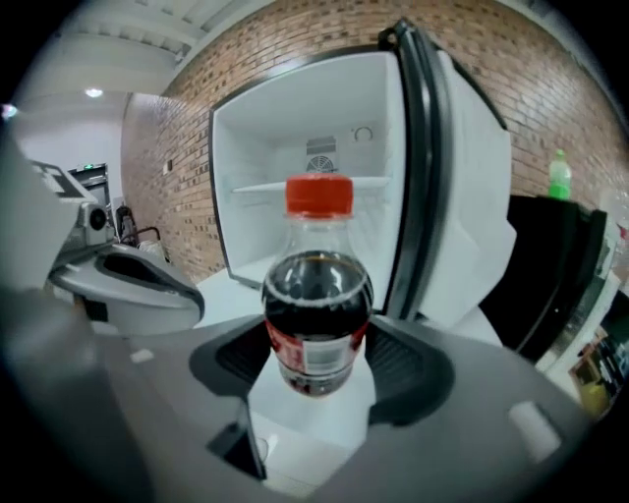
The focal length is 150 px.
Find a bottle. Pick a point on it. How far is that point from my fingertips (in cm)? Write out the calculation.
Where the fingertips would meet: at (308, 315), depth ≈ 10.7 cm
Bottle: at (317, 292), depth ≈ 5.6 cm
Ahead = object depth − fingertip depth = 5.6 − 10.7 = -5.1 cm
Right of the fingertips ≈ 0.7 cm
Down from the fingertips ≈ -3.5 cm
Straight-line distance = √(ahead² + right² + down²) = √((-5.1)² + 0.7² + (-3.5)²) = 6.2 cm
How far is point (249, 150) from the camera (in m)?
0.351
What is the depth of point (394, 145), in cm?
17.0
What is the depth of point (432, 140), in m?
0.110
